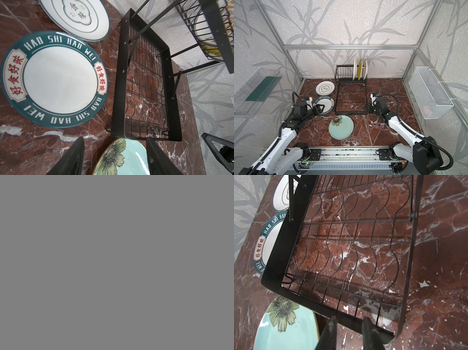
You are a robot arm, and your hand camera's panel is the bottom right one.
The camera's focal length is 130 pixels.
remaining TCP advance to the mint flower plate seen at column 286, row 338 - 11.2 centimeters.
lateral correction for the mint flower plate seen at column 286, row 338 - Left.
